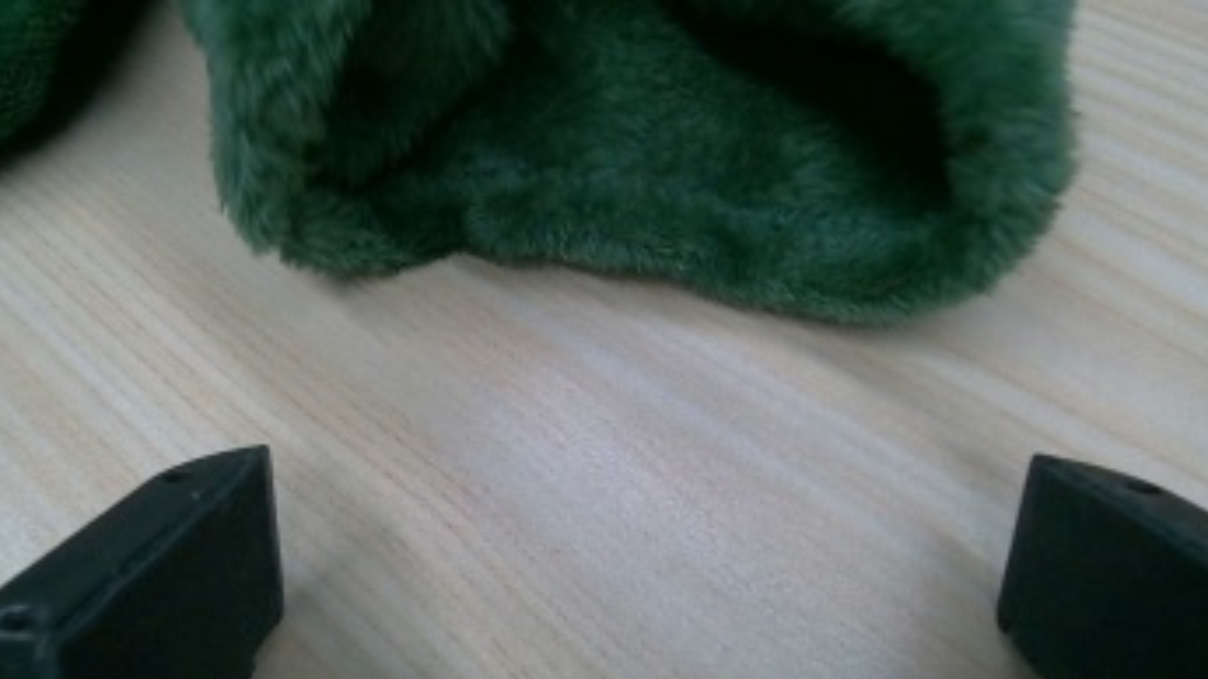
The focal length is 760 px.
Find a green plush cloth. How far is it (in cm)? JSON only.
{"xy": [793, 152], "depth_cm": 12.0}
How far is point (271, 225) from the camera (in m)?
0.105
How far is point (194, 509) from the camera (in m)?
0.064
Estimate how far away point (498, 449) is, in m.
0.108
